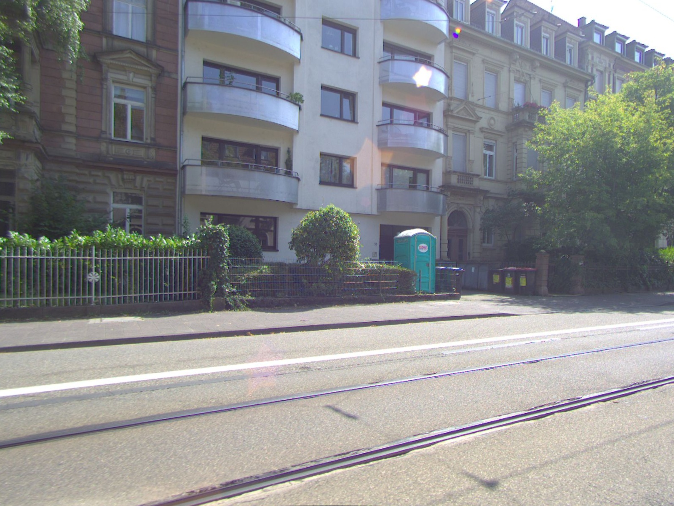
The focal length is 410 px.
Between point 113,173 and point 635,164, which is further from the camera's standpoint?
point 635,164

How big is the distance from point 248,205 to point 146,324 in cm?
968

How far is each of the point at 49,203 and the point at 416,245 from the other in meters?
11.7

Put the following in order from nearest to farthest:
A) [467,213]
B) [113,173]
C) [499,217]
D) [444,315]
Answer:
[444,315], [113,173], [499,217], [467,213]

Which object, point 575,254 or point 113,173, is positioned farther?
point 575,254

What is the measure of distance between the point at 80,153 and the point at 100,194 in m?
1.43

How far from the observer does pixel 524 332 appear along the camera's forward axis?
8.43 meters

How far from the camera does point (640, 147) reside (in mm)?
17677

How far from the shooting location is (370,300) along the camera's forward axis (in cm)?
1288

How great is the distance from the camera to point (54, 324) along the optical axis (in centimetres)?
754

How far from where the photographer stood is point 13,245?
357 inches

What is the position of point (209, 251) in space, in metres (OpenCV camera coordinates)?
(-3.25, -0.02, 10.54)

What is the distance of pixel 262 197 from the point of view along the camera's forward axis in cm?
1708

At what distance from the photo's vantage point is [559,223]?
63.5 feet

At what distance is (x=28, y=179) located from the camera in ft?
38.9

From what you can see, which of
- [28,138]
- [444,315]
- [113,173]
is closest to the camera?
[444,315]

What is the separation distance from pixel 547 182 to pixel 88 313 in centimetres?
2222

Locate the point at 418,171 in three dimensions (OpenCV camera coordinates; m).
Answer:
(4.23, -4.06, 21.70)

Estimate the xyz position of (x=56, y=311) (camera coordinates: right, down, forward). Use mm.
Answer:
(-6013, 1206, 8838)

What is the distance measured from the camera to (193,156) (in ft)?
51.4

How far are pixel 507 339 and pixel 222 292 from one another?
6.79 meters

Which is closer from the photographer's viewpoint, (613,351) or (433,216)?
(613,351)

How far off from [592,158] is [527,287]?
665cm
